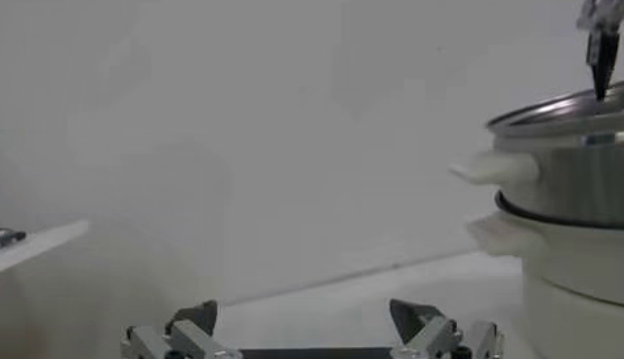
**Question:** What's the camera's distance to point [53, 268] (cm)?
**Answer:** 75.2 centimetres or so.

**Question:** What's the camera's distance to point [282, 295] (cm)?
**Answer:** 72.3 centimetres or so.

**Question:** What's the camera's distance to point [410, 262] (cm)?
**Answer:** 72.8 centimetres or so.

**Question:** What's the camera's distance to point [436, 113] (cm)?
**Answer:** 69.7 centimetres or so.

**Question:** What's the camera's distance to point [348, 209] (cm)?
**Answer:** 72.1 centimetres or so.

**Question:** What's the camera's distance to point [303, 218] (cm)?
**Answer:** 72.5 centimetres or so.

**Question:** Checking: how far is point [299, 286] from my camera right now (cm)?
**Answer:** Approximately 73.9 centimetres.

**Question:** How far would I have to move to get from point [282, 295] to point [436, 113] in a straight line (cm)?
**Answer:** Straight line: 38.3 centimetres.

